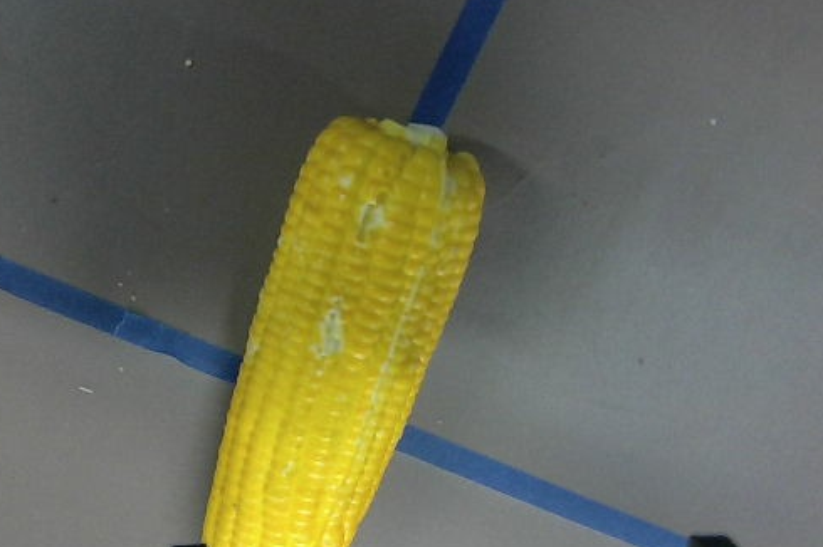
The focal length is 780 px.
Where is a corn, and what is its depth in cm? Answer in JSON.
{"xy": [380, 229], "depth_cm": 19.0}
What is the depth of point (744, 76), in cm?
23.2
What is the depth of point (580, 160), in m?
0.235
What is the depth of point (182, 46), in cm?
22.1
